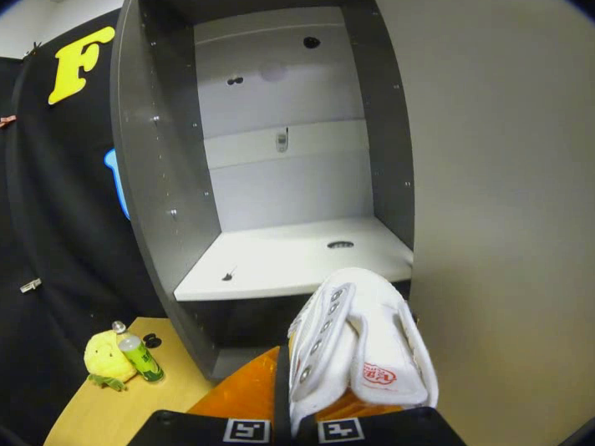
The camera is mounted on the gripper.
Straight-line distance, the small green bottle near (141, 358) to the surface at (209, 227)?
37.8 cm
Measure the straight-line distance from the grey shoe cabinet near (165, 173) to the yellow plush toy near (107, 358).
52.4 cm
Where along the depth axis is the grey shoe cabinet near (165, 173), counting from the camera?
36.2 cm
In this picture, how far from the camera is the small green bottle near (141, 358)?
46.3 cm
How far does the camera sit from the pale shelf near (291, 260)?
40.5 cm
depth of the surface at (95, 390)
42.6 cm
What's the spatial distance between the surface at (203, 174) and the pale shelf near (291, 260)?
26.8 cm
What's the length of the vector from the surface at (95, 390) to the surface at (202, 261)?
56.3 cm
